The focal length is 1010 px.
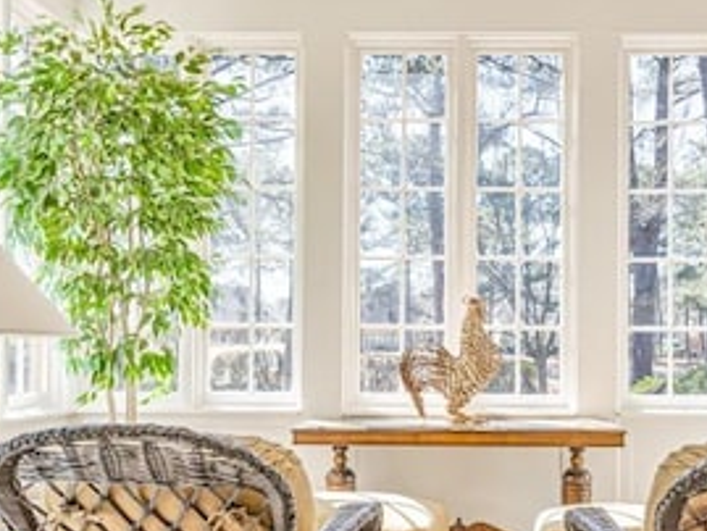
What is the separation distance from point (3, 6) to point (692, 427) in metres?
3.77

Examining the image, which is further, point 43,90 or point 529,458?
point 529,458

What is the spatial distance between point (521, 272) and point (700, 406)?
3.75 feet

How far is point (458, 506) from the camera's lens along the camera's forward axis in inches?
200

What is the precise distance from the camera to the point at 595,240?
5.13 m

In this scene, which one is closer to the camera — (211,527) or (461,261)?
(211,527)

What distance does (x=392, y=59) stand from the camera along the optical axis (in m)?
5.36

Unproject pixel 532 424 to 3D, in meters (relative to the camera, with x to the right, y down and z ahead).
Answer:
(0.82, 0.73, 4.56)

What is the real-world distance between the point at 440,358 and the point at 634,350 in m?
1.20

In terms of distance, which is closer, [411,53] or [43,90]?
[43,90]

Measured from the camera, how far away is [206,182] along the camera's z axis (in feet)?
14.8

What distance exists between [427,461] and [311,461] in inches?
23.5

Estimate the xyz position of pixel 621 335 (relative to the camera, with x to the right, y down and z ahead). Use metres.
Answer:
(1.37, 0.36, 5.11)

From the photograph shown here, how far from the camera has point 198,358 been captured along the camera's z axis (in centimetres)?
529

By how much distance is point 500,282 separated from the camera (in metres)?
5.21

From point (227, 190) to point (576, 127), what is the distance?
1.80 m

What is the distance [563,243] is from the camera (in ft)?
17.0

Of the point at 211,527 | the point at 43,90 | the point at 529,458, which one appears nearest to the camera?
the point at 211,527

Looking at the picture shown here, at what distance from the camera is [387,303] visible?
5.24 m

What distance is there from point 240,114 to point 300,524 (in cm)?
351

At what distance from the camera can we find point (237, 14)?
17.5 feet

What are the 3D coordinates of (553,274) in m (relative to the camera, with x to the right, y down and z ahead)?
(1.03, 0.05, 5.19)

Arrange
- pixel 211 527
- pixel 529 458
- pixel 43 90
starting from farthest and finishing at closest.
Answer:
1. pixel 529 458
2. pixel 43 90
3. pixel 211 527
